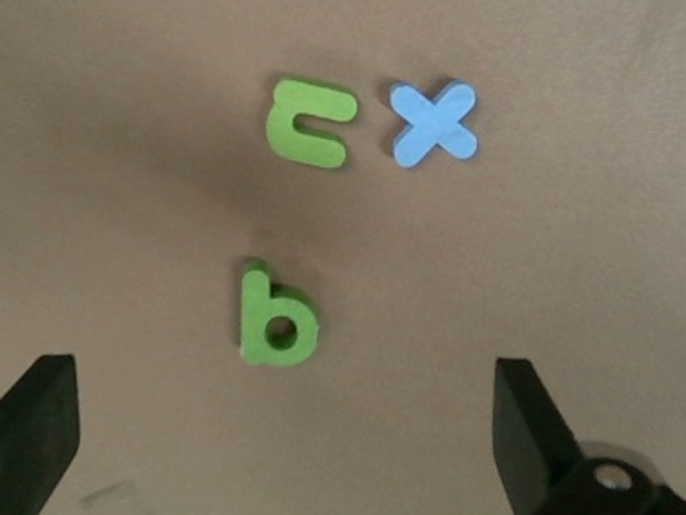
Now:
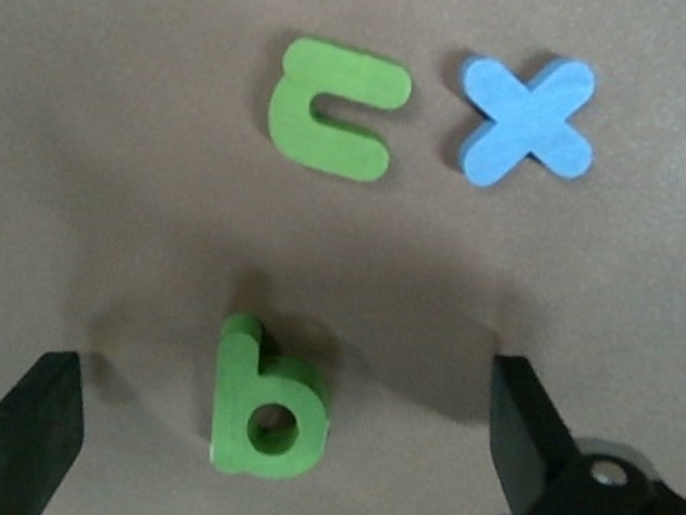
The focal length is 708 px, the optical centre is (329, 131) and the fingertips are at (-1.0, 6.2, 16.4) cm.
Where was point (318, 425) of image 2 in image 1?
[311, 329]
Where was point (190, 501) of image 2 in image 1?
[227, 384]
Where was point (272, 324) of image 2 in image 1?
[275, 262]
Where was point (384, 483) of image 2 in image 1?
[360, 366]
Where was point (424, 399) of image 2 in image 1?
[383, 309]
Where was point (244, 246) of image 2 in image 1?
[254, 212]
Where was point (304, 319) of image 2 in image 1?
[297, 258]
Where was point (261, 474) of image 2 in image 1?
[275, 363]
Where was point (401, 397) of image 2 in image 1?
[367, 308]
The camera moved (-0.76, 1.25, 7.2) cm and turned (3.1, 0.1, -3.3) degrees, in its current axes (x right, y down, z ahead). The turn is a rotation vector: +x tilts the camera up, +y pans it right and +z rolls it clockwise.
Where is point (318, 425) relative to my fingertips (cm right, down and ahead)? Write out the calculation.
Match in image 1: (311, 329)
Lens distortion: small
Without the rotation = (311, 329) rotated by (-3.1, -0.1, 3.3) degrees = (297, 370)
Parallax in y = 370 − 425 = -55 px
Pixels from centre = 370 − 131 = 239 px
Depth = (focal length × move down − pixels from centre × move ahead) ÷ parallax = (708 × 1.25 − 239 × 7.2) ÷ (-55) = (885 − 1720.8) ÷ (-55) = -835.8 ÷ (-55) = 15.2 cm
Right of the camera = (x − centre x) × depth ÷ focal length = (318 − 329) × 15.2 ÷ 708 = -0.2 cm
Down from the camera = (y − centre y) × depth ÷ focal length = (425 − 131) × 15.2 ÷ 708 = 6.3 cm
Offset = (right, down, depth) − fingertips = (-0.2, 6.3, 15.2) − (-1.0, 6.2, 16.4) = (0.8, 0.1, -1.2) cm
If I closed now, would that point be between the fingertips? yes
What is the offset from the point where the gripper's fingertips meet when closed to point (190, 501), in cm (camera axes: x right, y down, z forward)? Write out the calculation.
Match in image 1: (227, 384)
Lens distortion: small
Without the rotation = (227, 384) rotated by (-3.1, -0.1, 3.3) degrees = (208, 422)
Parallax in y = 422 − 501 = -79 px
Pixels from centre = 422 − 131 = 291 px
Depth = (focal length × move down − pixels from centre × move ahead) ÷ parallax = (708 × 1.25 − 291 × 7.2) ÷ (-79) = (885 − 2095.2) ÷ (-79) = -1210.2 ÷ (-79) = 15.3 cm
Right of the camera = (x − centre x) × depth ÷ focal length = (190 − 329) × 15.3 ÷ 708 = -3.0 cm
Down from the camera = (y − centre y) × depth ÷ focal length = (501 − 131) × 15.3 ÷ 708 = 8.0 cm
Offset = (right, down, depth) − fingertips = (-3.0, 8.0, 15.3) − (-1.0, 6.2, 16.4) = (-2.0, 1.8, -1.1) cm
If I closed now, would that point be between the fingertips? maybe
